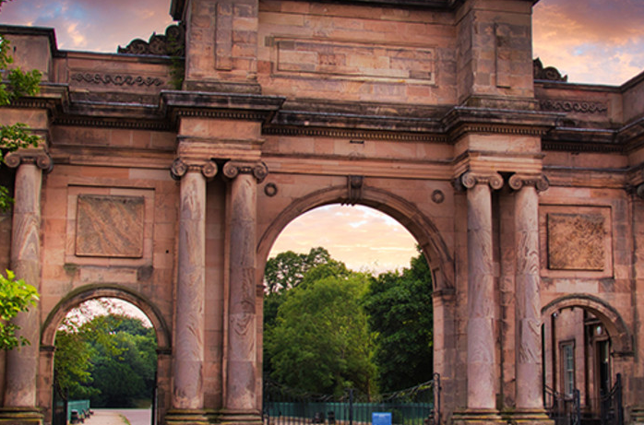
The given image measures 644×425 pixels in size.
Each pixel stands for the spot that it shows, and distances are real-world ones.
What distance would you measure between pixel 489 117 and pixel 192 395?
8764mm

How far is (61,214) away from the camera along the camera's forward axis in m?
21.7

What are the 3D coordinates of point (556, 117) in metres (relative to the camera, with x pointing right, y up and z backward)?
(5.36, 2.17, -22.07)

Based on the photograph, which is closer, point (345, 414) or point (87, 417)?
point (345, 414)

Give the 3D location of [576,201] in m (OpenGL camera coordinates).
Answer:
(6.20, 0.27, -23.62)

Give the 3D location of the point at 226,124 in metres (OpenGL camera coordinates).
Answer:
(-2.04, 1.88, -21.10)

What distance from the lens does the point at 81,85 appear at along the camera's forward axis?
22.2 m

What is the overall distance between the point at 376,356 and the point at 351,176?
30.1 meters

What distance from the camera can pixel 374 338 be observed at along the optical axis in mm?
63639

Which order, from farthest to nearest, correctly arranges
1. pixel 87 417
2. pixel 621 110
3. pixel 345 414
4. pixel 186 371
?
pixel 87 417, pixel 345 414, pixel 621 110, pixel 186 371

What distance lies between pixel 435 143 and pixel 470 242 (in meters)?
2.64

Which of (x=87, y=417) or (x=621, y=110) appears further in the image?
(x=87, y=417)

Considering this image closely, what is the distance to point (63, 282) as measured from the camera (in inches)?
847

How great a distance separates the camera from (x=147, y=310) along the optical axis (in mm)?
21599

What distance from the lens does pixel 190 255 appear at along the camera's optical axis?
20.6 meters

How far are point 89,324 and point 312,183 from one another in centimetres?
1023

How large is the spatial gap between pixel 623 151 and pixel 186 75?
35.5ft

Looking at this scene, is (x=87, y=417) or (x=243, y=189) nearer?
(x=243, y=189)

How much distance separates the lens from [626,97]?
79.6 ft

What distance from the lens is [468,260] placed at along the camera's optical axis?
72.1 feet

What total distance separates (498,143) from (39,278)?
10459mm

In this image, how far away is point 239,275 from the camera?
67.9 ft

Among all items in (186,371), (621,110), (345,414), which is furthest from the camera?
(345,414)
